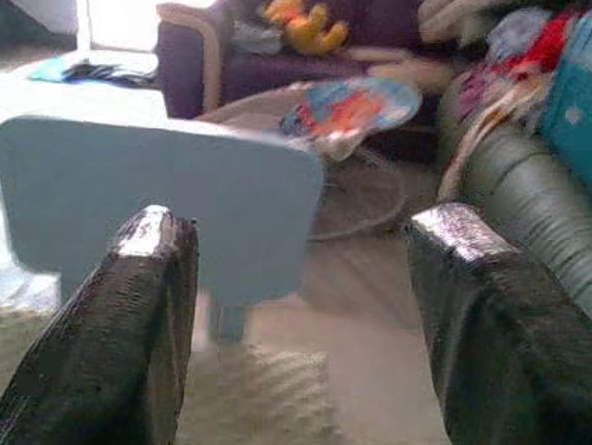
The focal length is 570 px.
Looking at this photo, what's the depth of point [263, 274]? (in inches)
I'd estimate 26.0 inches.
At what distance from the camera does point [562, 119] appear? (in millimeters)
Its depth is about 1131 millimeters.
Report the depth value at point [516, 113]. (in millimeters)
It's roughly 1300 millimeters from the lens.
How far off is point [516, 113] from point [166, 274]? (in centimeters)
Roughly 135.4 centimeters in a straight line.
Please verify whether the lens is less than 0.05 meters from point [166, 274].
No
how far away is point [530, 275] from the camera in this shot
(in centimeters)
Approximately 7.5 centimeters.
